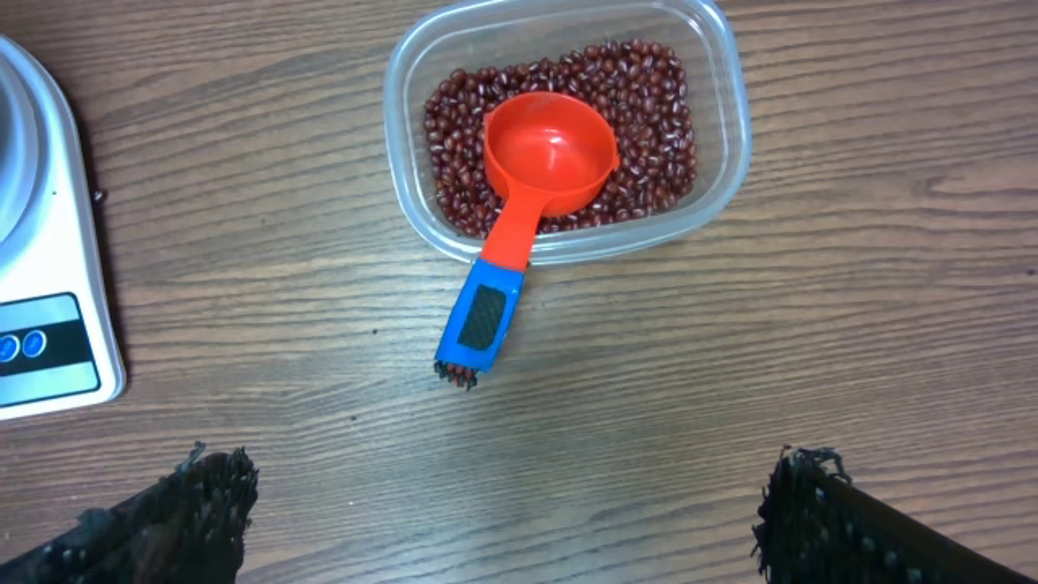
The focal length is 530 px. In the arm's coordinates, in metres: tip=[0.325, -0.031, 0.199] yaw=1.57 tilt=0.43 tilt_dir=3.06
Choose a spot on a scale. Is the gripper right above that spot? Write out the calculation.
Scale: at (62, 372)
Spot straight below the gripper: (502, 349)
Offset right in the image ≈ -0.240 m
Offset up in the image ≈ -0.012 m
Image right, in the arm's axes = (cos(yaw), sin(yaw)) = (cos(1.57), sin(1.57)) = (0.001, 1.000)
Image up, in the arm's axes = (-sin(yaw), cos(yaw)) = (-1.000, 0.001)
Move = offset right · image right + offset up · image up = -0.240 · (0.001, 1.000) + (-0.012) · (-1.000, 0.001) = (0.012, -0.240) m
Goal = tip + move = (0.325, -0.031) + (0.012, -0.240) = (0.337, -0.271) m
Distance to move = √(0.012² + (-0.240)²) = 0.240 m
Lined up (within 0.02 m)? 0.240 ≥ 0.02, so no
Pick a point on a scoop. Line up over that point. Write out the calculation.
Scoop: at (549, 143)
Spot straight below the gripper: (502, 349)
Offset right in the image ≈ 0.023 m
Offset up in the image ≈ 0.111 m
Image right, in the arm's axes = (cos(yaw), sin(yaw)) = (cos(1.57), sin(1.57)) = (0.001, 1.000)
Image up, in the arm's axes = (-sin(yaw), cos(yaw)) = (-1.000, 0.001)
Move = offset right · image right + offset up · image up = 0.023 · (0.001, 1.000) + 0.111 · (-1.000, 0.001) = (-0.111, 0.023) m
Goal = tip + move = (0.325, -0.031) + (-0.111, 0.023) = (0.214, -0.008) m
Distance to move = √((-0.111)² + 0.023²) = 0.113 m
Lined up to begin with (within 0.02 m)? 0.113 ≥ 0.02, so no
